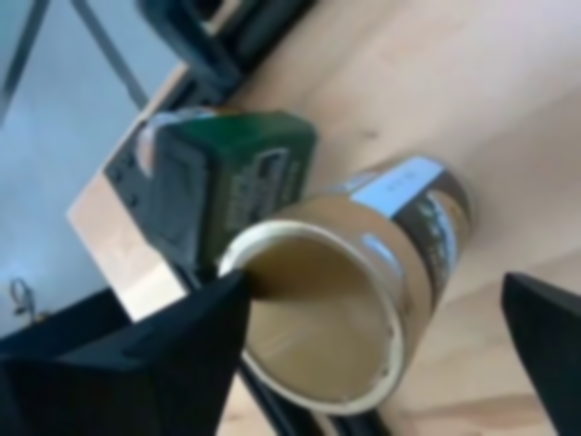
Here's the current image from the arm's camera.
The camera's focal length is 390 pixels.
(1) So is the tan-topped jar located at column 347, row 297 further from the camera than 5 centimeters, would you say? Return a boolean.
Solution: True
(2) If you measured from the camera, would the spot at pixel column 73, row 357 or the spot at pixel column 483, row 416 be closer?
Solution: The spot at pixel column 73, row 357
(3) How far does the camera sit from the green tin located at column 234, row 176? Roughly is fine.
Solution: 16 centimeters
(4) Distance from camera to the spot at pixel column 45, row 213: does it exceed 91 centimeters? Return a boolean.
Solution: True
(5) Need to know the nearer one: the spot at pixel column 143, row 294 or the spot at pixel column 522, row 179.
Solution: The spot at pixel column 522, row 179
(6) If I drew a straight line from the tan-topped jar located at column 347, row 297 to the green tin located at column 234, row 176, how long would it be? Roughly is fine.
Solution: 9 centimeters
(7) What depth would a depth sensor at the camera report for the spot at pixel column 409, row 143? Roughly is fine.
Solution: 18 centimeters
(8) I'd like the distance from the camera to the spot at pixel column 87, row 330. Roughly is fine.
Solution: 185 centimeters
